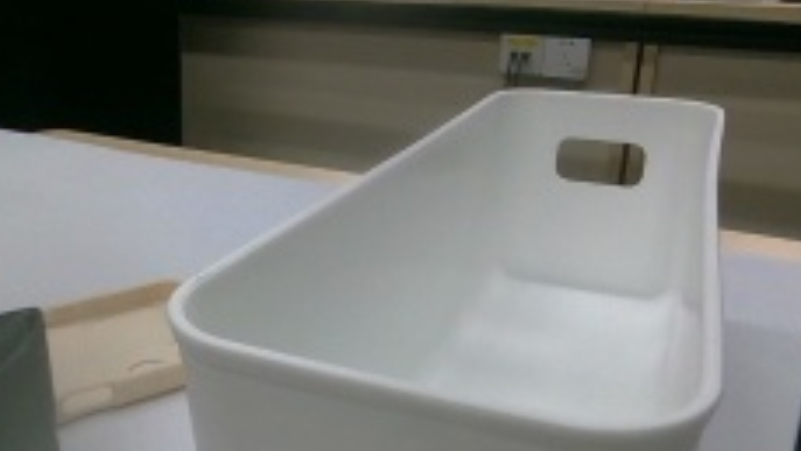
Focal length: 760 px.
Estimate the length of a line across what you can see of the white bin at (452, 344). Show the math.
True span ~ 8.8 cm
Edge pixels: (190, 396), (718, 396)
Span in the image = 718 - 190 = 528 px
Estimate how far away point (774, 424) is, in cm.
27.9
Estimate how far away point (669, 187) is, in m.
0.341
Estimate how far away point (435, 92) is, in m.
1.608
